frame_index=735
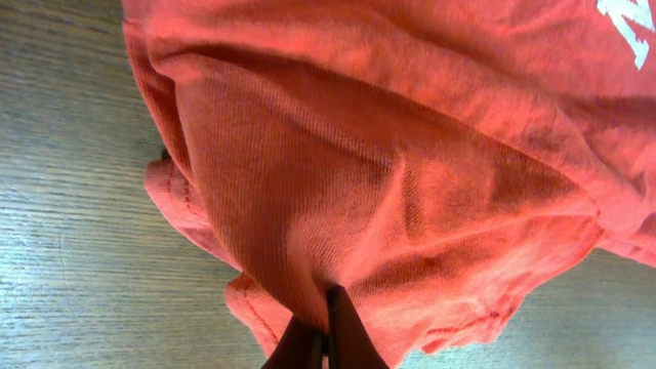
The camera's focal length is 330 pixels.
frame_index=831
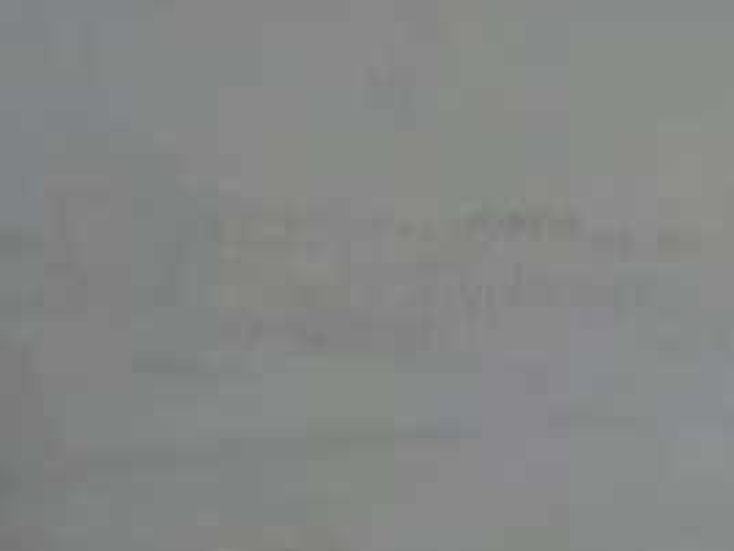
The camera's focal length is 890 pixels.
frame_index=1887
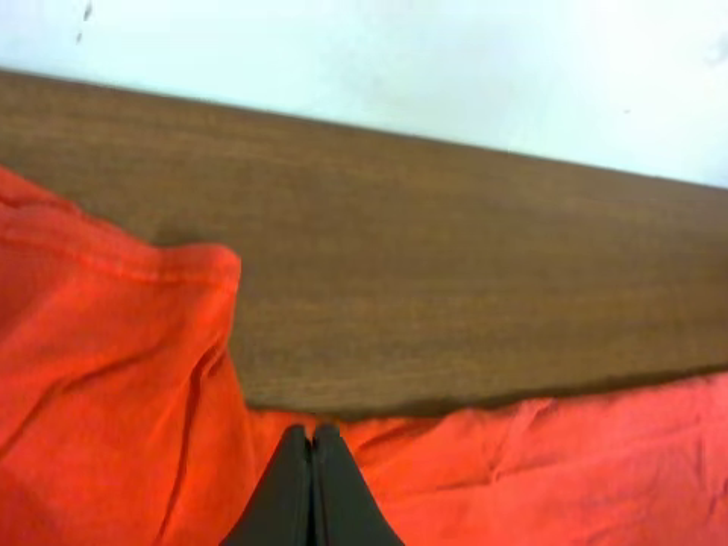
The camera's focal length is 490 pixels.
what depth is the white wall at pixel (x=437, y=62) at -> 8.3 inches from the camera.
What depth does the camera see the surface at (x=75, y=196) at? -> Close to 6.5 inches.
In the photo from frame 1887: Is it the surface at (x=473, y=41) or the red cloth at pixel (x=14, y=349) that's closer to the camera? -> The red cloth at pixel (x=14, y=349) is in front.
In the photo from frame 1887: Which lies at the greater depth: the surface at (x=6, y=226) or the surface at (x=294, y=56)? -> The surface at (x=294, y=56), I'd say.
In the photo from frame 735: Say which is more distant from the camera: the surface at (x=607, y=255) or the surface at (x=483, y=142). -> The surface at (x=607, y=255), I'd say.
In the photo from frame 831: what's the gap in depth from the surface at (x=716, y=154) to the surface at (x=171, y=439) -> The surface at (x=171, y=439) sits 1.3 inches further back.
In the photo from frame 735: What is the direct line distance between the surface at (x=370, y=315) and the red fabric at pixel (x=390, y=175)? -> Estimated: 2.6 inches.
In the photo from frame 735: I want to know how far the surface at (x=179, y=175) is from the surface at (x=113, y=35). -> I get 1.8 inches.
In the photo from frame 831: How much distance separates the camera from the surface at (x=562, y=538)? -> I'd estimate 9.4 inches.
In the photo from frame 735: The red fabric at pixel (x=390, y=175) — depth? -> Its depth is about 4.4 inches.
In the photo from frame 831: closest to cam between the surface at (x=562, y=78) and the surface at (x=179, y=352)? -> Closer: the surface at (x=562, y=78)
